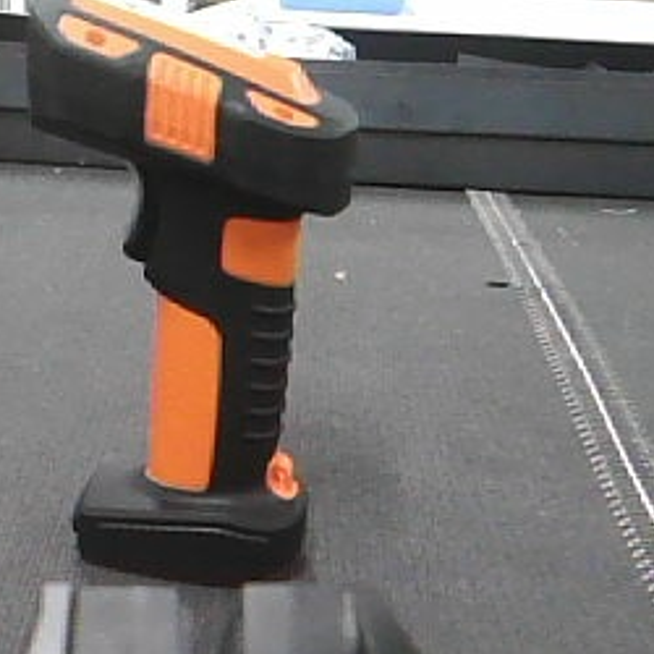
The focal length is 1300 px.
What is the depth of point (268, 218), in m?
0.393
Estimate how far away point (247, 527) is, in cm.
42.0
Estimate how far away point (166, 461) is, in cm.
43.0
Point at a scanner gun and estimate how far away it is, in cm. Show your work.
Position in the image: (202, 294)
Edge pixels: (186, 16), (226, 574)
Apparent span = √((226 - 186)² + (574 - 16)²) = 559 px
True span ≈ 17.8 cm
Distance from the camera = focal length · true span / apparent span = 1300 · 17.8 / 559 = 41.4 cm
